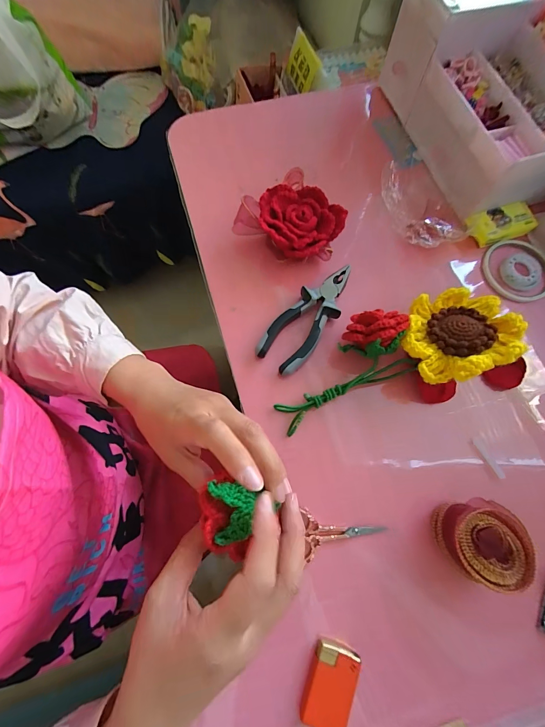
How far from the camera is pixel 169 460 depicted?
0.247 meters

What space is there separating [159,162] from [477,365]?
888mm

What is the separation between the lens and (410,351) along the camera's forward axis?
315mm

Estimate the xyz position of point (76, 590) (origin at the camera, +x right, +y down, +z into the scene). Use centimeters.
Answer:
(-19.6, 22.7, 31.0)

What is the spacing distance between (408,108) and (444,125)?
0.078 metres

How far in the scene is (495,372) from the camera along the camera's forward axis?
0.354m

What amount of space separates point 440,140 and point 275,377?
0.384 meters

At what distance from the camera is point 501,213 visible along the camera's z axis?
401mm

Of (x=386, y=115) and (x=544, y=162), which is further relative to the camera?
(x=386, y=115)

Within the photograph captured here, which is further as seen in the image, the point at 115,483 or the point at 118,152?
the point at 118,152

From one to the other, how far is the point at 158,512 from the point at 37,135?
3.069 ft

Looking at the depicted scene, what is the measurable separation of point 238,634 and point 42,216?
3.547 feet

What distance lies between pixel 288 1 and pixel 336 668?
132.8 centimetres

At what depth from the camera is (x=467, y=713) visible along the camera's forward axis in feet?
0.868

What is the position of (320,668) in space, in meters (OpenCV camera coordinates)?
(0.041, 0.262, 0.265)

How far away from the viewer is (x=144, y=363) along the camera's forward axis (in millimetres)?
290

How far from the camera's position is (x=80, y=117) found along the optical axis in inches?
32.87

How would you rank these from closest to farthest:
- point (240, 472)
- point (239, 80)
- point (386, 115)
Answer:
point (240, 472) → point (386, 115) → point (239, 80)

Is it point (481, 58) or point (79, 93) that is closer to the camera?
point (481, 58)

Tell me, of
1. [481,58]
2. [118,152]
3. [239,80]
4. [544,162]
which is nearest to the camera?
[544,162]

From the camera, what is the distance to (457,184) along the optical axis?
0.394 metres

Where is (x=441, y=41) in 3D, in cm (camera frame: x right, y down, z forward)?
(19.9, -38.0, 36.6)

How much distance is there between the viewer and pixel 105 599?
392 mm
